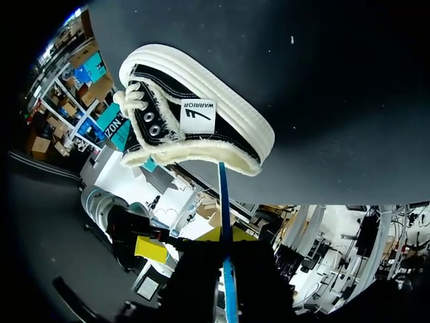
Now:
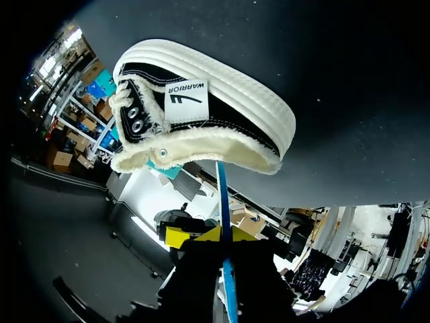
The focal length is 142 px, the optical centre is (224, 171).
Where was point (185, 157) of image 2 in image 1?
[183, 156]
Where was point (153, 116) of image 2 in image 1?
[169, 124]
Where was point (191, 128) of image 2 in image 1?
[202, 139]
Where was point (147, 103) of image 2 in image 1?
[163, 111]
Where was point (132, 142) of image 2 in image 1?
[151, 144]
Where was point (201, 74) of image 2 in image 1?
[210, 94]
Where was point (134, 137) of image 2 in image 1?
[153, 140]
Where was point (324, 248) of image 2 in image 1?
[293, 246]
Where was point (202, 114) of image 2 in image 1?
[210, 128]
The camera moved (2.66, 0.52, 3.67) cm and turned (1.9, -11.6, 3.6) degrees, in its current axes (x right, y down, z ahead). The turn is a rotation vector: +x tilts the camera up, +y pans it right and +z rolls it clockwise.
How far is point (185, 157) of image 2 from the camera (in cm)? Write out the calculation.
Match in image 1: (183, 156)
Lens distortion: small
With the camera's turn undone = (183, 156) rotated by (-1.9, 11.6, -3.6) degrees = (212, 163)
Parallax in x = 212 - 185 = 27 px
Pixels from centre = 212 - 224 = -12 px
Depth = (focal length * move right - pixels from centre * move ahead) / parallax = (142 * 2.66 - (-12) * 3.67) / 27 = (377.72 - (-44.04)) / 27 = 421.76 / 27 = 15.6 cm
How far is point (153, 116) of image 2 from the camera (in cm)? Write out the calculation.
Match in image 1: (169, 124)
Lens distortion: too large to triangulate
Depth by eye ~ 9.3 cm
